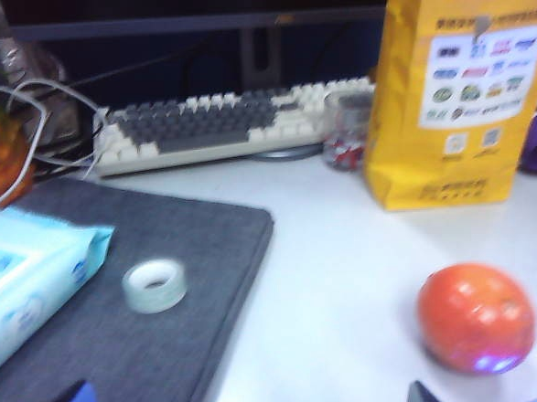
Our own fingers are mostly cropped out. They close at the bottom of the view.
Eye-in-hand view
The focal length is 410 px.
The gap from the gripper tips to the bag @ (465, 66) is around 14.6 inches.
